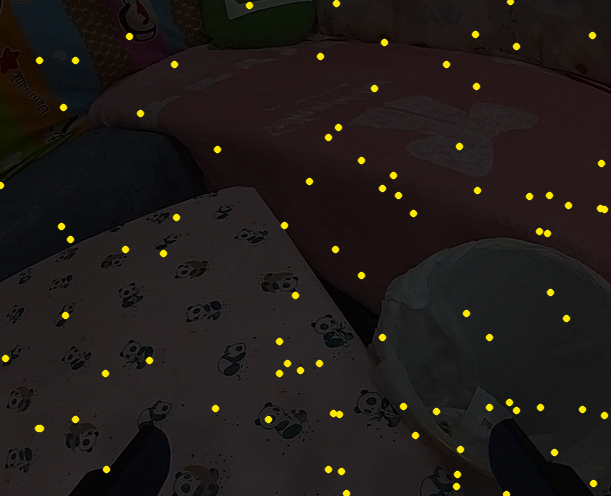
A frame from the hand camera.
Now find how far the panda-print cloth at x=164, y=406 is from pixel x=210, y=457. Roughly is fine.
61 mm
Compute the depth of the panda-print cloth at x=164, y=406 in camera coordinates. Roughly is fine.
280 mm
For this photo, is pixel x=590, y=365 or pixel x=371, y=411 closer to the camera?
Pixel x=371, y=411
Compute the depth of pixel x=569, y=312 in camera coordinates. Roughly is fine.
341 mm
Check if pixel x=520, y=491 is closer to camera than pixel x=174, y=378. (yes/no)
Yes
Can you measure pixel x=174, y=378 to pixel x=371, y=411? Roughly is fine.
159 mm
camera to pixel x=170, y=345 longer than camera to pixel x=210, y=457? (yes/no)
Yes
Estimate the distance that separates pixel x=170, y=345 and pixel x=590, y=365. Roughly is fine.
408 mm
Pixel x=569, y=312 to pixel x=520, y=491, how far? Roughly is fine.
341 mm
